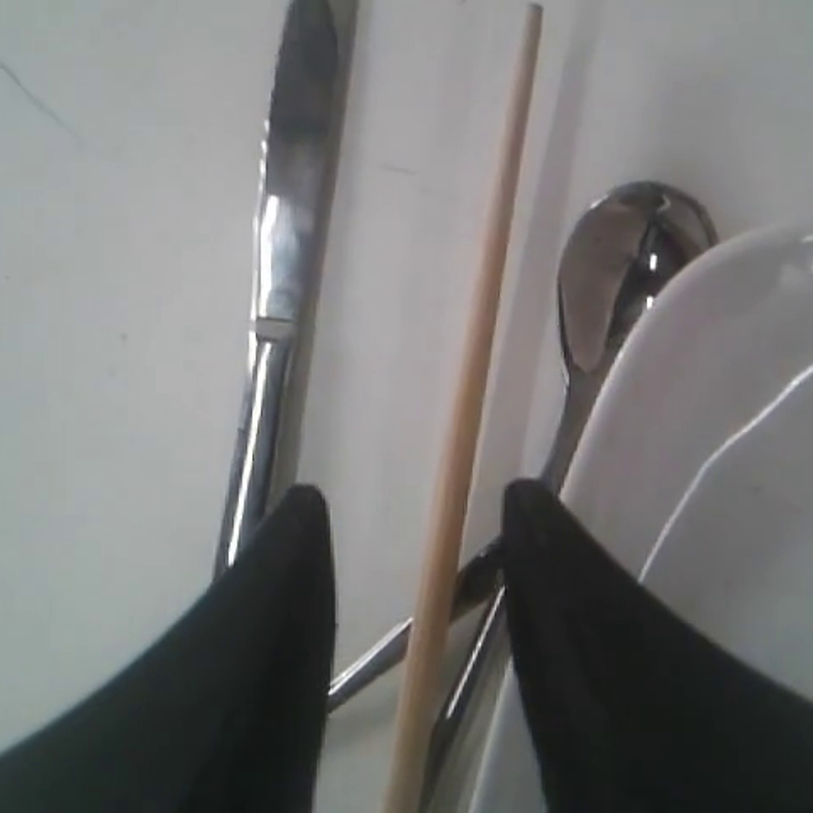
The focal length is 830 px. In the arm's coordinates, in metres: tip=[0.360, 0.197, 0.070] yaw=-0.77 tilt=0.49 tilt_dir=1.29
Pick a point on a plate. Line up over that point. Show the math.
Plate: at (759, 461)
Spot straight below the gripper: (458, 539)
Gap right in the picture ≈ 0.060 m
Gap up in the picture ≈ 0.018 m
Picture right, in the arm's axes = (cos(yaw), sin(yaw)) = (cos(-0.77), sin(-0.77)) = (0.718, -0.696)
Picture up, in the arm's axes = (-sin(yaw), cos(yaw)) = (0.696, 0.718)
Move = gap right × picture right + gap up × picture up = 0.060 × (0.718, -0.696) + 0.018 × (0.696, 0.718) = (0.056, -0.029) m
New position = tip + move = (0.360, 0.197) + (0.056, -0.029) = (0.416, 0.168) m
Distance to move = √(0.056² + (-0.029)²) = 0.063 m
Lined up before the move (within 0.02 m)? 0.063 ≥ 0.02, so no
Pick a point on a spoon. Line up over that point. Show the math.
Spoon: at (646, 229)
Spot straight below the gripper: (458, 539)
Gap right in the picture ≈ 0.039 m
Gap up in the picture ≈ 0.064 m
Picture right, in the arm's axes = (cos(yaw), sin(yaw)) = (cos(-0.77), sin(-0.77)) = (0.718, -0.696)
Picture up, in the arm's axes = (-sin(yaw), cos(yaw)) = (0.696, 0.718)
Move = gap right × picture right + gap up × picture up = 0.039 × (0.718, -0.696) + 0.064 × (0.696, 0.718) = (0.073, 0.019) m
New position = tip + move = (0.360, 0.197) + (0.073, 0.019) = (0.433, 0.216) m
Distance to move = √(0.073² + 0.019²) = 0.075 m
Lined up before the move (within 0.02 m)? 0.075 ≥ 0.02, so no
